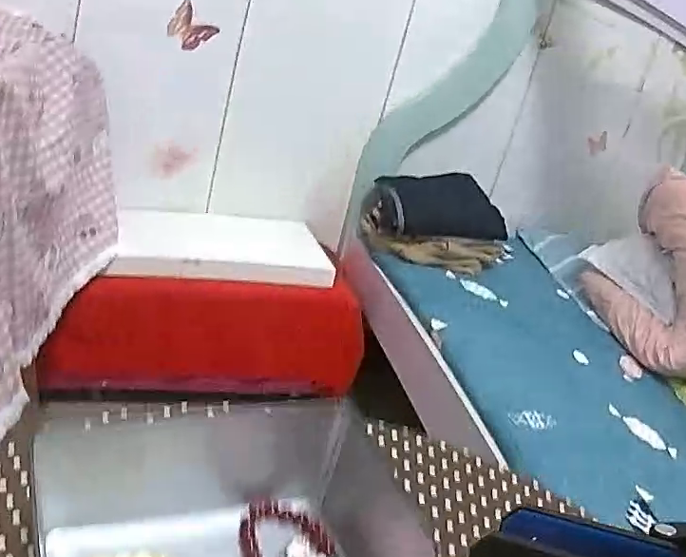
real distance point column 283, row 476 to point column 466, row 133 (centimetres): 152
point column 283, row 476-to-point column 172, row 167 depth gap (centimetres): 121
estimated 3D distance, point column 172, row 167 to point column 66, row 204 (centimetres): 45
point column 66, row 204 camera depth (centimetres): 107
